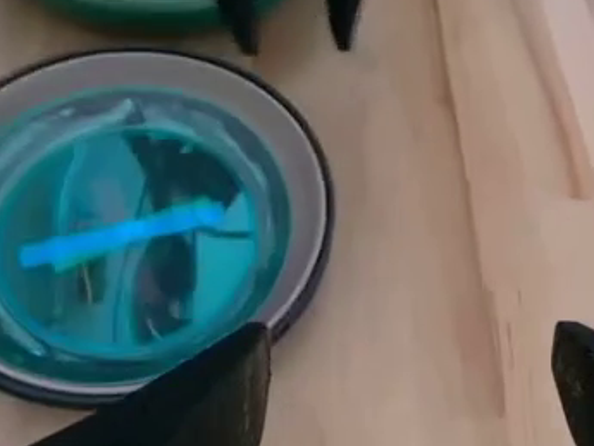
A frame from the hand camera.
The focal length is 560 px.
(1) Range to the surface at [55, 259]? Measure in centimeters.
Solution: 28.1cm
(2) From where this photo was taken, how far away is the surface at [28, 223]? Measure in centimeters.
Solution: 28.6cm
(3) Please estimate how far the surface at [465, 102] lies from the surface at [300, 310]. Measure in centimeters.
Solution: 20.0cm
